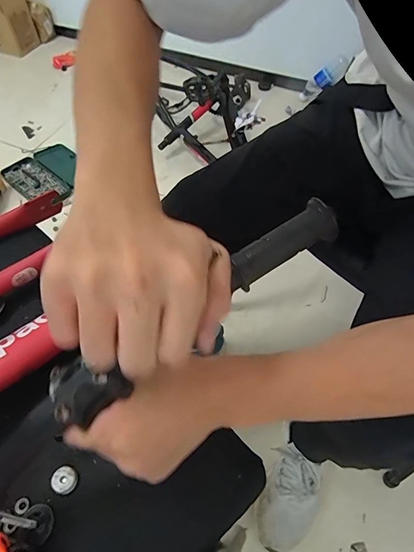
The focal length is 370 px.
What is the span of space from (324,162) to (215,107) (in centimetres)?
93.9

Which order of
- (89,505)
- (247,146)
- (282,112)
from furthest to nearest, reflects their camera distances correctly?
1. (282,112)
2. (247,146)
3. (89,505)

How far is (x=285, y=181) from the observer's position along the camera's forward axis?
0.51 m

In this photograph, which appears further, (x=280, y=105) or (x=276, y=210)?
(x=280, y=105)

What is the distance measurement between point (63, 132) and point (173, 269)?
1388 mm

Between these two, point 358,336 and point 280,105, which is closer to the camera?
point 358,336

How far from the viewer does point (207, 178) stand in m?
0.48

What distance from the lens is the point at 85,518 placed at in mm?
315

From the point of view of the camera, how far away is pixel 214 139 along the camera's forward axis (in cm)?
135.2

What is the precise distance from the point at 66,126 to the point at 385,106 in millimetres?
1228

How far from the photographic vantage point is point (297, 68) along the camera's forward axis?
1381mm

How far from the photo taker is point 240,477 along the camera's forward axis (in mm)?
334

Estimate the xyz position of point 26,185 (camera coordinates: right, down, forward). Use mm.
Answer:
(-588, -295, 1209)

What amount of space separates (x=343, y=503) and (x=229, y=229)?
58.5cm

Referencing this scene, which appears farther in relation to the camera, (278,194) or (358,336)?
(278,194)

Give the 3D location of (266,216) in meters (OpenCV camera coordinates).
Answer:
(0.082, -0.082, 0.510)

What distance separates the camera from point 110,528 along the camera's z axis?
1.013 feet

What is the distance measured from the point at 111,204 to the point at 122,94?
110 millimetres

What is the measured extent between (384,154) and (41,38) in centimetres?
187.7

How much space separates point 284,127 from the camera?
0.51m

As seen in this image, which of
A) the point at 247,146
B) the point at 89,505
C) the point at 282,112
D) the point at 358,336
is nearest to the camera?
the point at 358,336

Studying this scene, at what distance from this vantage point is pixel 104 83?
0.907 feet

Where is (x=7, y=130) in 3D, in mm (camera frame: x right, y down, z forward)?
(-746, -544, 1388)
